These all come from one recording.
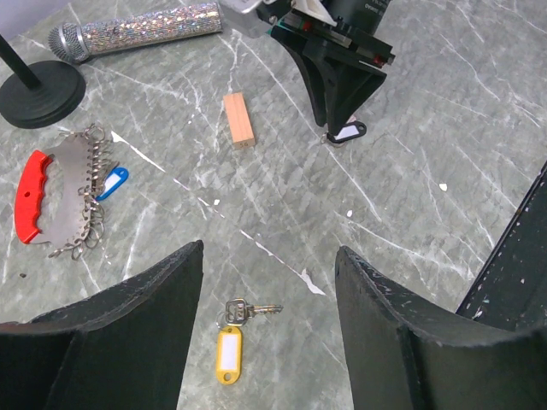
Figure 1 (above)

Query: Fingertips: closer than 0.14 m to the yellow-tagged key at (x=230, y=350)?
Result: no
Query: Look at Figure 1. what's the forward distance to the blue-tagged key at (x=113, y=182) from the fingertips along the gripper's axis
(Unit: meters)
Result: ~0.204 m
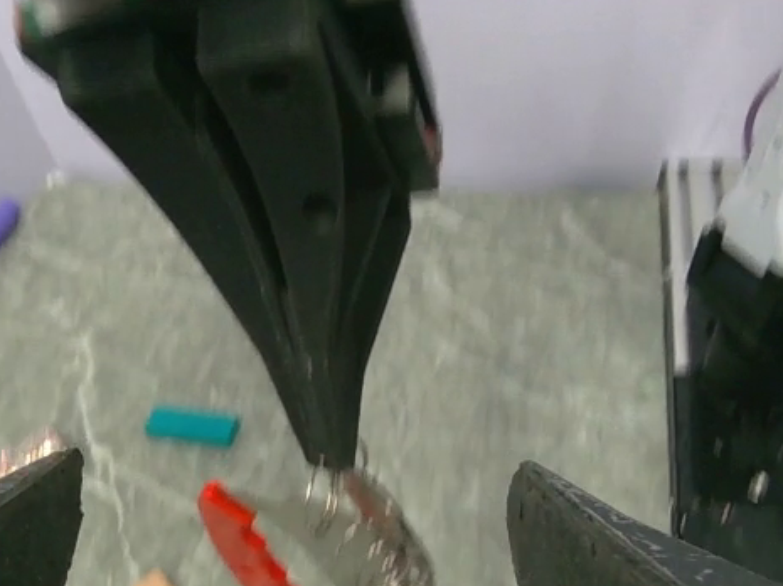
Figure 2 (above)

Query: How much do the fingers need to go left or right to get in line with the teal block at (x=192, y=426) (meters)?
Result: left by 0.101 m
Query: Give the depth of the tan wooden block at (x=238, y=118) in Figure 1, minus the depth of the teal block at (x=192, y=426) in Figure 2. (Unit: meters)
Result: -0.147 m
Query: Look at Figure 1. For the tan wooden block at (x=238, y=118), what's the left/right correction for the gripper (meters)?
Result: left by 0.050 m
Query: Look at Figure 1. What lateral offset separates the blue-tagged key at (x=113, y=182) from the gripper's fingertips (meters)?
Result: left by 0.191 m
